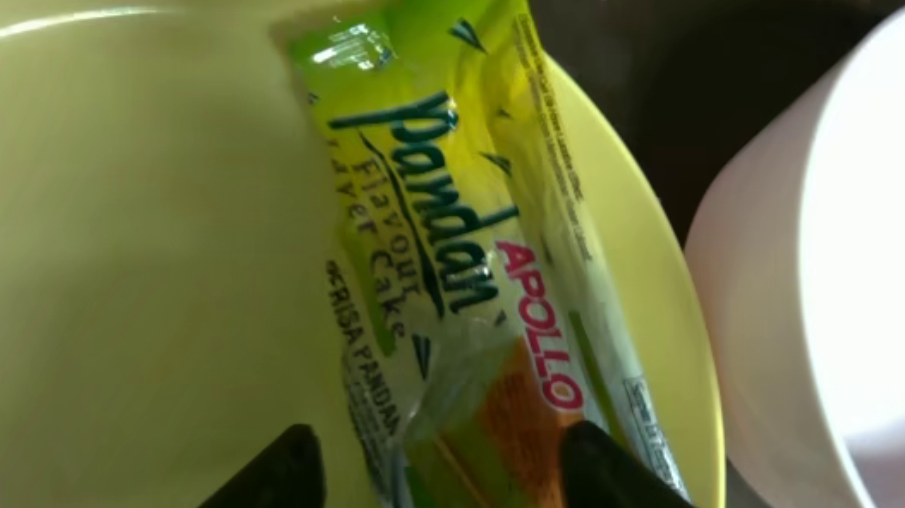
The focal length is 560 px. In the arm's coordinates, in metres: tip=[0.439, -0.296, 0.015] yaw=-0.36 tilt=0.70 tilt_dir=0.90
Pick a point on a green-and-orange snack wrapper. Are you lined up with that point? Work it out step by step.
Green-and-orange snack wrapper: at (490, 354)
Going straight down, the gripper lands at: (427, 451)
Offset right in the picture ≈ 0.011 m
Offset up in the picture ≈ 0.017 m
Picture right, in the arm's axes = (cos(yaw), sin(yaw)) = (cos(-0.36), sin(-0.36)) = (0.936, -0.352)
Picture up, in the arm's axes = (-sin(yaw), cos(yaw)) = (0.352, 0.936)
Move = offset right * picture right + offset up * picture up = 0.011 * (0.936, -0.352) + 0.017 * (0.352, 0.936) = (0.016, 0.012) m
Target = tip + move = (0.439, -0.296) + (0.016, 0.012) = (0.455, -0.284) m
Distance to move = sqrt(0.016^2 + 0.012^2) = 0.02000 m
Lined up (within 0.02 m)? 0.02000 >= 0.02, so no
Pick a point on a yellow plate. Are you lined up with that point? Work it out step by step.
Yellow plate: at (112, 349)
Going straight down, the gripper lands at: (427, 451)
Offset right in the picture ≈ -0.056 m
Offset up in the picture ≈ 0.017 m
Picture right, in the arm's axes = (cos(yaw), sin(yaw)) = (cos(-0.36), sin(-0.36)) = (0.936, -0.352)
Picture up, in the arm's axes = (-sin(yaw), cos(yaw)) = (0.352, 0.936)
Move = offset right * picture right + offset up * picture up = -0.056 * (0.936, -0.352) + 0.017 * (0.352, 0.936) = (-0.046, 0.036) m
Target = tip + move = (0.439, -0.296) + (-0.046, 0.036) = (0.393, -0.260) m
Distance to move = sqrt((-0.046)^2 + 0.036^2) = 0.058 m
Lined up (within 0.02 m)? 0.058 >= 0.02, so no
